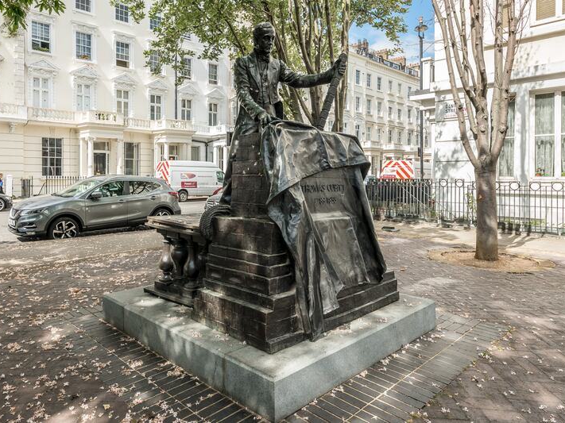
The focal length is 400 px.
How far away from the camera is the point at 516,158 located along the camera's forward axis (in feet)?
45.5

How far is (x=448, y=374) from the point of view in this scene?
12.3 feet

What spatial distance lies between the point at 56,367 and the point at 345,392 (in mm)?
2676

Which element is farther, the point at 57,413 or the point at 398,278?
the point at 398,278

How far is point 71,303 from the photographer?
5.67 meters

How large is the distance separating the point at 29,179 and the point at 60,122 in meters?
4.72

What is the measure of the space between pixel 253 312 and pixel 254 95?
2.53 m

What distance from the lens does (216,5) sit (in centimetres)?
1246

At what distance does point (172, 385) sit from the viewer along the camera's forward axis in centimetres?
345

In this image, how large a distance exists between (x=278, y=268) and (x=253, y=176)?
108cm

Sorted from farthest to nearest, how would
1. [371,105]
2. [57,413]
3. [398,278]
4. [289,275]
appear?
[371,105], [398,278], [289,275], [57,413]

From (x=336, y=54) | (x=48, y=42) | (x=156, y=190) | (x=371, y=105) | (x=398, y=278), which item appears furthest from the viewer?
(x=371, y=105)

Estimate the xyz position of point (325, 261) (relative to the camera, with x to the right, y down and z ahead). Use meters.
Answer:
(0.44, 0.51, 4.15)

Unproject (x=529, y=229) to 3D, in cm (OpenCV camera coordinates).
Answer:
(775, 57, 1290)

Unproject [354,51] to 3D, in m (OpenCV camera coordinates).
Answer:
(9.59, -21.25, 53.91)

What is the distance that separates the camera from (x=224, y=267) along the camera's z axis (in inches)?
164

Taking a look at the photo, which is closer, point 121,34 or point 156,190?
point 156,190

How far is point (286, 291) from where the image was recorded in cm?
379

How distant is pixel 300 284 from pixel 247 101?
80.2 inches

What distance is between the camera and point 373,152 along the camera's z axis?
58.3m

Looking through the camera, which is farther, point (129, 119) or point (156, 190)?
point (129, 119)

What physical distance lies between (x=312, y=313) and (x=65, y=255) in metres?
7.53

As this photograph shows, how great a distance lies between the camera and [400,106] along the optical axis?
6276 cm
